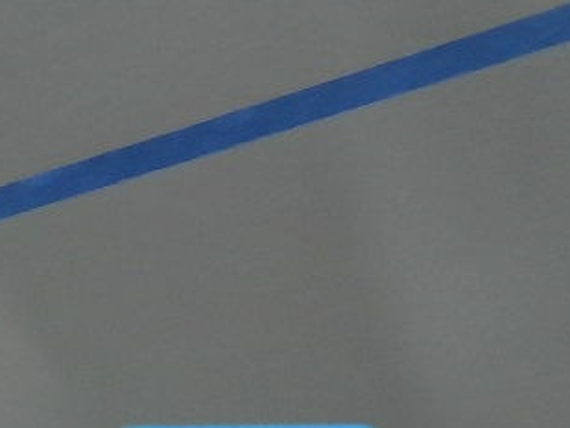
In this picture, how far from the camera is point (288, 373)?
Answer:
10in
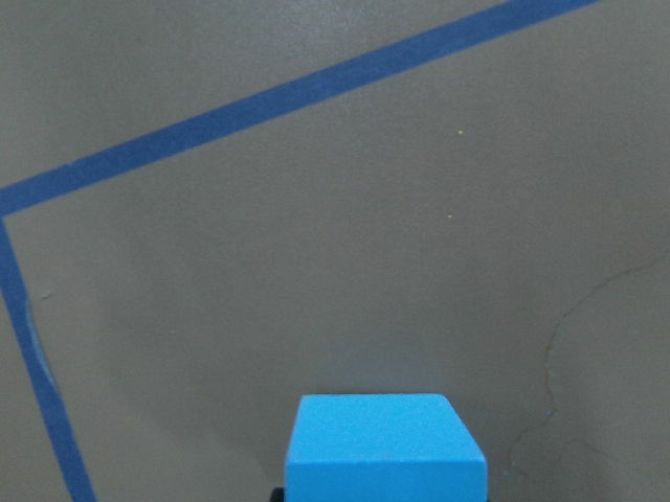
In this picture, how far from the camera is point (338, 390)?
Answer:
7in
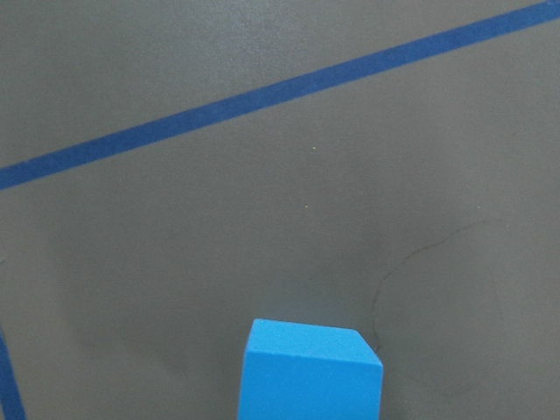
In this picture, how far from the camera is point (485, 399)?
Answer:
8in
